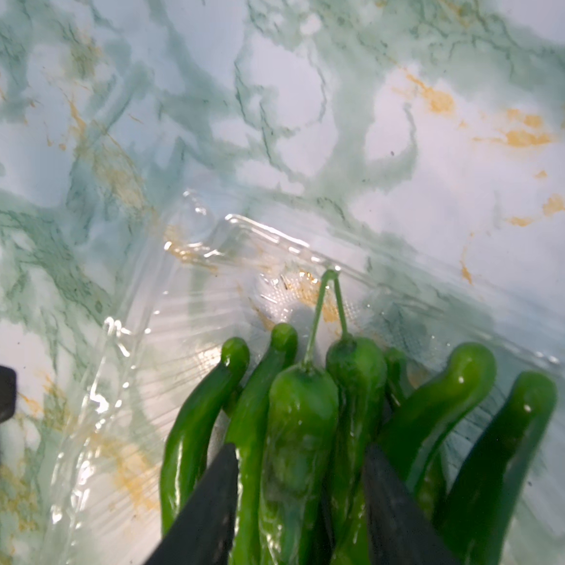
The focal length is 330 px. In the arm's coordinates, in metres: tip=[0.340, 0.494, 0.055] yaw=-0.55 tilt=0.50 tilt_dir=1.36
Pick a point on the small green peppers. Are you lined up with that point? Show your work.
Small green peppers: at (299, 424)
Going straight down, the gripper lands at: (289, 462)
Gap right in the picture ≈ 0.003 m
Gap up in the picture ≈ 0.012 m
Picture right, in the arm's axes = (cos(yaw), sin(yaw)) = (cos(-0.55), sin(-0.55)) = (0.853, -0.523)
Picture up, in the arm's axes = (-sin(yaw), cos(yaw)) = (0.523, 0.853)
Move = gap right × picture right + gap up × picture up = 0.003 × (0.853, -0.523) + 0.012 × (0.523, 0.853) = (0.009, 0.009) m
Goal = tip + move = (0.340, 0.494) + (0.009, 0.009) = (0.349, 0.503) m
Distance to move = √(0.009² + 0.009²) = 0.013 m
Lined up (within 0.02 m)? 0.013 < 0.02, so yes
